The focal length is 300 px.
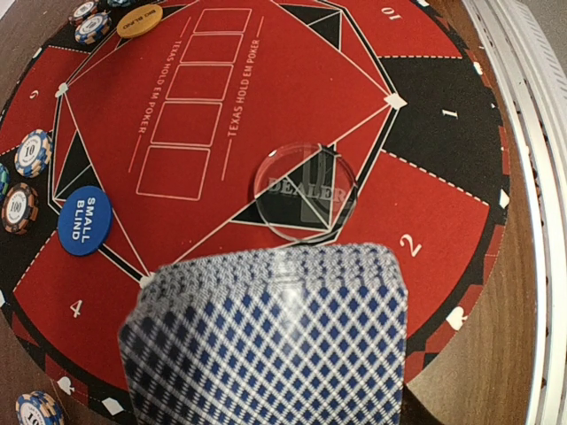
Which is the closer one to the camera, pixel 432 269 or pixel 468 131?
pixel 432 269

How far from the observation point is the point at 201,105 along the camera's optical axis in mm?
192

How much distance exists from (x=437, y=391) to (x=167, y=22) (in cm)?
36.1

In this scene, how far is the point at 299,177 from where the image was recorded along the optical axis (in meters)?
0.176

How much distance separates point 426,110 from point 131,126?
217 mm

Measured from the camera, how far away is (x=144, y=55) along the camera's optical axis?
0.678 ft

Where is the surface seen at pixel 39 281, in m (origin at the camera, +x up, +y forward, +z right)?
(-0.043, 0.160, -0.183)

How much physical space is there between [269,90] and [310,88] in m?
0.029

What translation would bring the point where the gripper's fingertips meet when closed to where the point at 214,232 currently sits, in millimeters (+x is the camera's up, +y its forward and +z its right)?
(46, 78, -46)

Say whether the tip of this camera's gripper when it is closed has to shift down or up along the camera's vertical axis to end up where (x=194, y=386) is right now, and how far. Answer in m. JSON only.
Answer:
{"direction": "up", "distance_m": 0.020}

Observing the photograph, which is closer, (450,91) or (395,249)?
(395,249)

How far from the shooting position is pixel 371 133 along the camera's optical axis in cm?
18.9

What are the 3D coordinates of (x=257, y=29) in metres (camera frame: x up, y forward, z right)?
(0.160, 0.212, -0.028)

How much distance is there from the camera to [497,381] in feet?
0.496

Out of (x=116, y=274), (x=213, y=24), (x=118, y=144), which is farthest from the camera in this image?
(x=213, y=24)

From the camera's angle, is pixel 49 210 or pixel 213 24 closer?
pixel 49 210

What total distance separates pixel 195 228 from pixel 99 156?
0.322 ft

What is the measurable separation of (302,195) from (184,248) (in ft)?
0.251

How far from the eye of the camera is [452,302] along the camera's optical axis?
0.163m

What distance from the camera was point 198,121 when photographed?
18.9cm

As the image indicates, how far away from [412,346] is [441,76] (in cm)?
20.6

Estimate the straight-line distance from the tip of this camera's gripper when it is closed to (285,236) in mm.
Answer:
88

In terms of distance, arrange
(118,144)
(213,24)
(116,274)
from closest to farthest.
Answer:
1. (116,274)
2. (118,144)
3. (213,24)

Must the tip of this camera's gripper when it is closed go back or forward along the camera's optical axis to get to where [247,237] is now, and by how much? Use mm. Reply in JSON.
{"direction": "forward", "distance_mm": 78}

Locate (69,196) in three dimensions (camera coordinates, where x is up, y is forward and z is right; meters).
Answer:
(0.018, 0.176, -0.162)

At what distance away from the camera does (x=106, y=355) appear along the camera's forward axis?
151mm

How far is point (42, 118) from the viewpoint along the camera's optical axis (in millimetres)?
193
